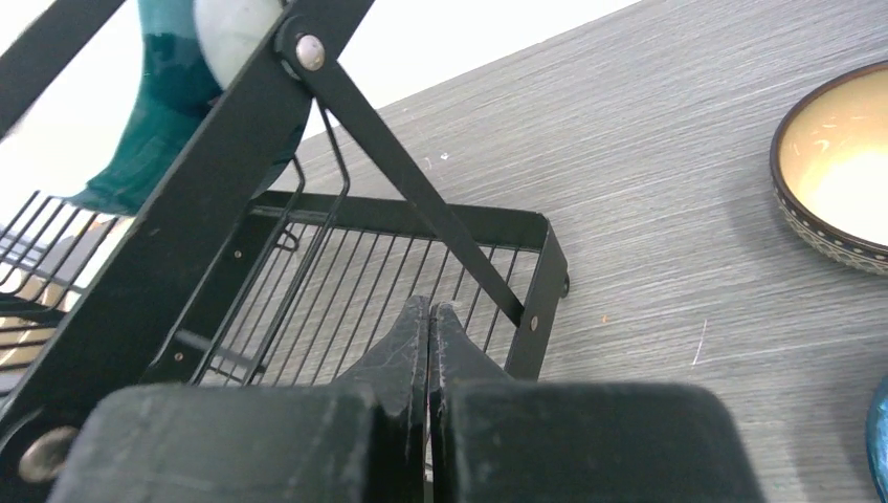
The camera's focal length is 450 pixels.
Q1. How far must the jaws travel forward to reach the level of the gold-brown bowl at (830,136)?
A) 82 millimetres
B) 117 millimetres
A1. B

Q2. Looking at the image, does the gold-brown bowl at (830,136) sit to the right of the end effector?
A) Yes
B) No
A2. A

